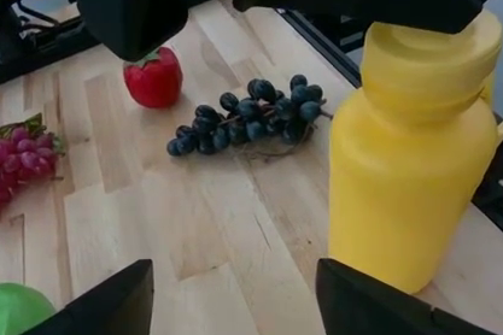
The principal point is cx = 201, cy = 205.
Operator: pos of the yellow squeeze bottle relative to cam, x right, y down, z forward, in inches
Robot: (3.6, -0.7, 6.7)
